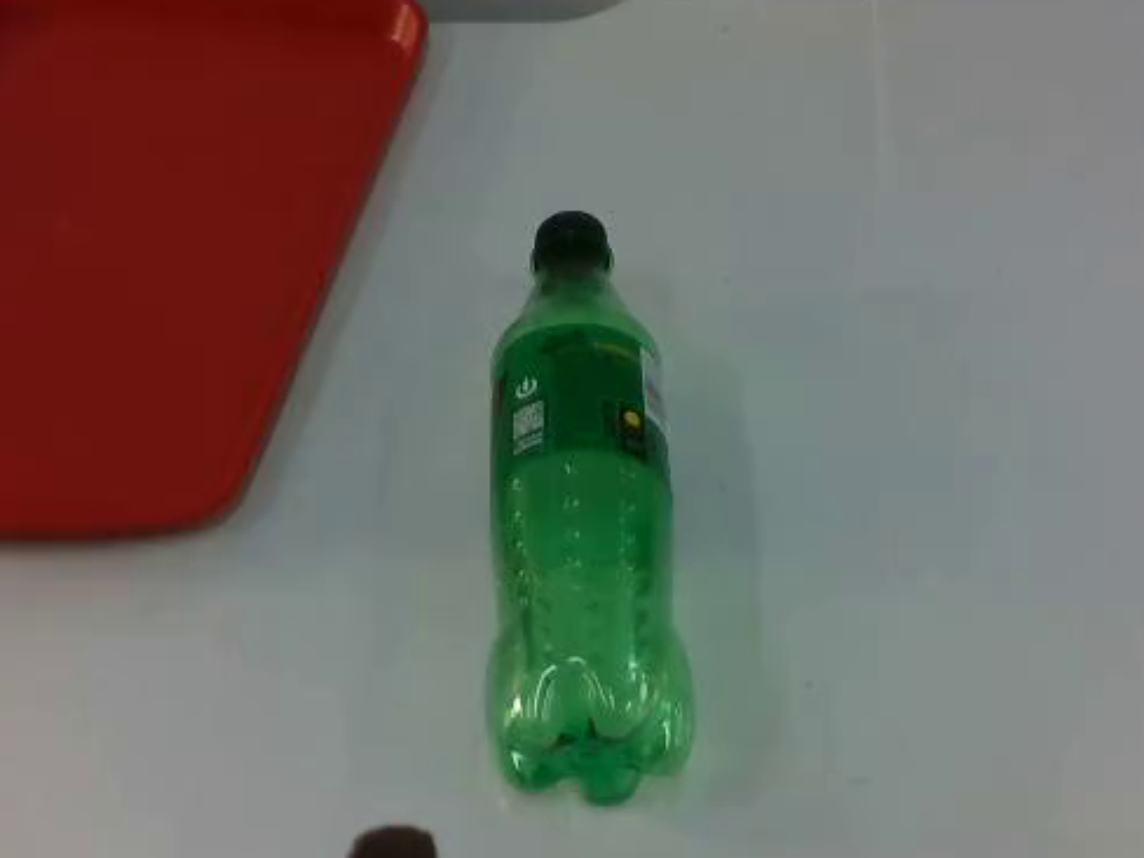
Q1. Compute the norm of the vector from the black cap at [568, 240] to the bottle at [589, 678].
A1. About 20.2 centimetres

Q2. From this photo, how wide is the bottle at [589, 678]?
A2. About 5.6 centimetres

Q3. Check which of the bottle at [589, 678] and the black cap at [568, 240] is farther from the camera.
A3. The black cap

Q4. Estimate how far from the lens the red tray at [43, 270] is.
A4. About 61.5 centimetres

